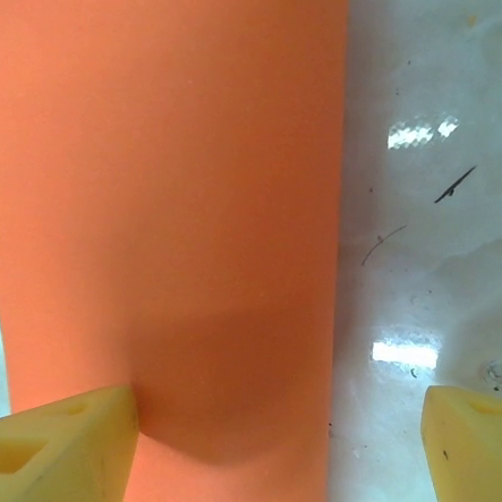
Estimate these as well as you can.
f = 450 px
Align with the orange sheet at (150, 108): left or right? Answer in a sentence.
Relative to my fingers, the orange sheet is on my left.
How far forward of the tool tip is the orange sheet, along the tool axis? Answer in cm. Answer in a sentence.
The along-axis distance from the fingertips to the orange sheet works out to 1.2 cm.
In the wrist cam view, is the orange sheet up or down from where the gripper points, and by how much? Answer in cm. Answer in a sentence.
To line the gripper up with the orange sheet in its own frame, it must move 5.9 cm up.
